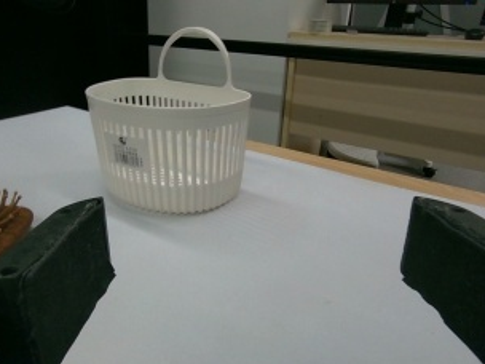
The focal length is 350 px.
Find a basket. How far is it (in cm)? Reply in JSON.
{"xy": [168, 123], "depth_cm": 27.7}
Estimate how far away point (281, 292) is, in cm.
23.5
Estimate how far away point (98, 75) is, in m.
1.575
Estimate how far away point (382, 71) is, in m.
1.261
